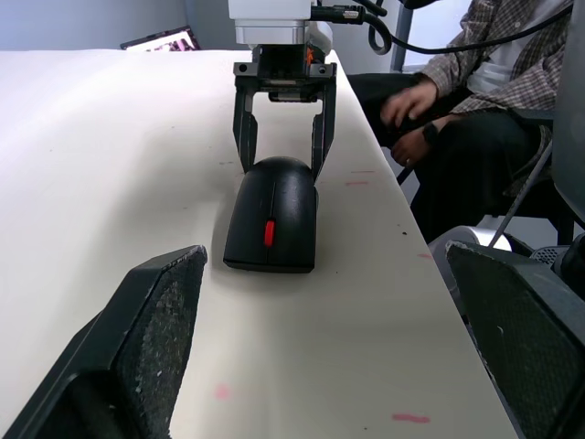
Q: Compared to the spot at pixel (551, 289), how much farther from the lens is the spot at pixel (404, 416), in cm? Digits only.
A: 9
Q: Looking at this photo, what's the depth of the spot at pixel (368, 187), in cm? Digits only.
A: 31
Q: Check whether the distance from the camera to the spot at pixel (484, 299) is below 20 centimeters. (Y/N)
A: Y.
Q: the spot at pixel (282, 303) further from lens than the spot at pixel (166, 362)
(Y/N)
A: Y.
